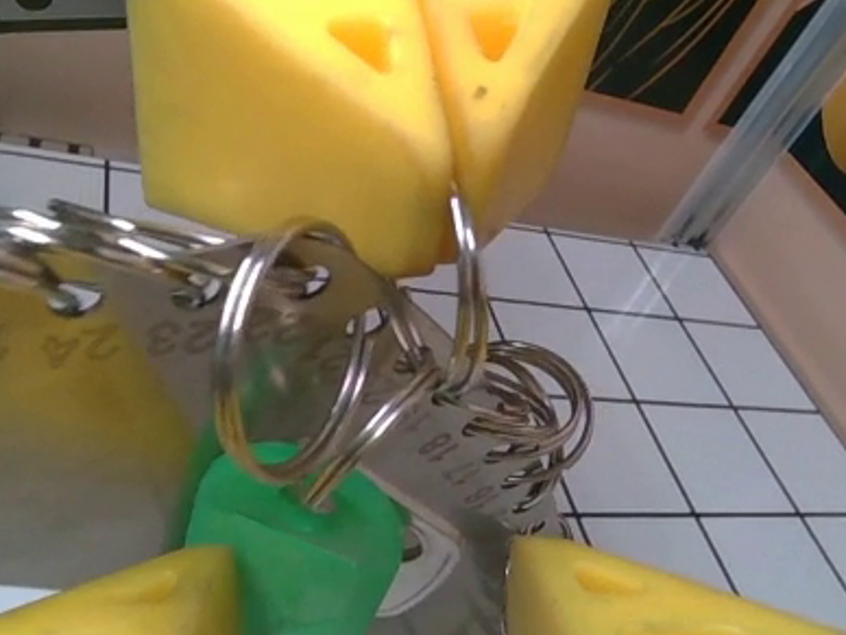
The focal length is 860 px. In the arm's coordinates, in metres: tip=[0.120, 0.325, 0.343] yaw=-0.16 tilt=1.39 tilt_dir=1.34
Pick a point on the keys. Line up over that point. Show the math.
Keys: pixel (297, 583)
Where the gripper would land: (373, 586)
Offset right in the picture ≈ -0.008 m
Offset up in the picture ≈ -0.002 m
Picture right, in the arm's axes = (cos(yaw), sin(yaw)) = (cos(-0.16), sin(-0.16)) = (0.987, -0.159)
Picture up, in the arm's axes = (-sin(yaw), cos(yaw)) = (0.159, 0.987)
Move = offset right × picture right + offset up × picture up = -0.008 × (0.987, -0.159) + (-0.002) × (0.159, 0.987) = (-0.008, -0.001) m
Goal = tip + move = (0.120, 0.325) + (-0.008, -0.001) = (0.112, 0.324) m
Distance to move = √((-0.008)² + (-0.001)²) = 0.008 m
Already lined up (within 0.02 m)? 0.008 < 0.02, so yes
